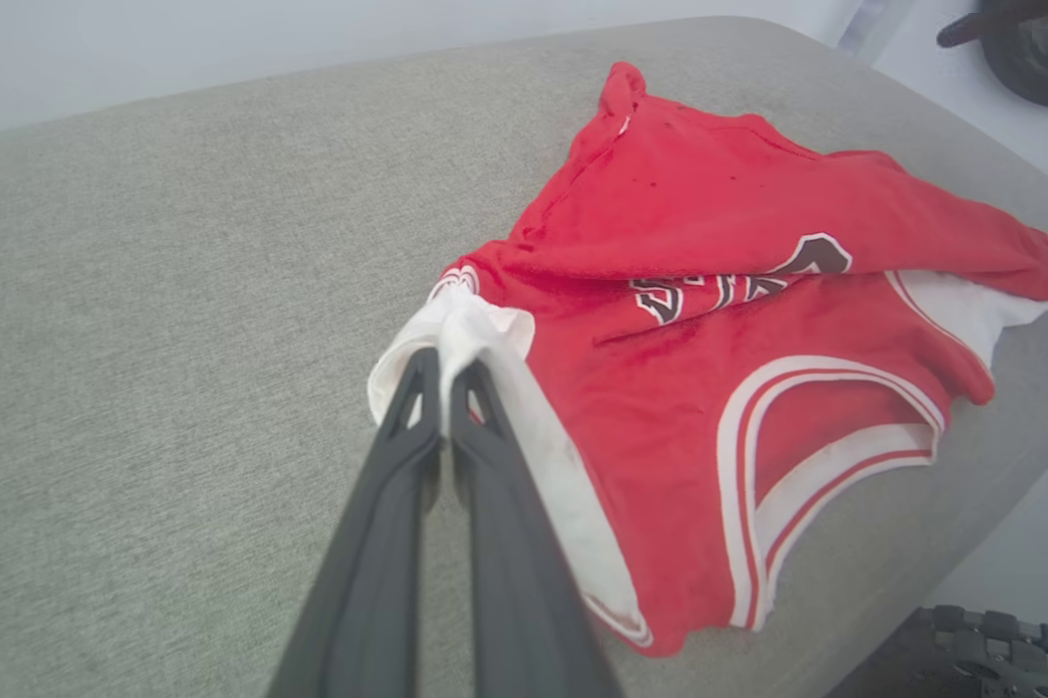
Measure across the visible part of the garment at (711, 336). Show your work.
Actual span ≈ 22.3 cm
Edges: (540, 195), (877, 472)
Span in the image = √((877 - 540)² + (472 - 195)²) = 436 px
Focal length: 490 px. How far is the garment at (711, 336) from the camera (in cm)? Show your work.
Depth = focal length · actual span / span in the image = 490 · 22.3 / 436 = 25.1 cm
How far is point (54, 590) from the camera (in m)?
0.16
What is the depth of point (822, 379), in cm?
23.4
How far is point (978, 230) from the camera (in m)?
0.28
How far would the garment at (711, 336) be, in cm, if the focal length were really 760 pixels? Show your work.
Depth = focal length · actual span / span in the image = 760 · 22.3 / 436 = 38.9 cm
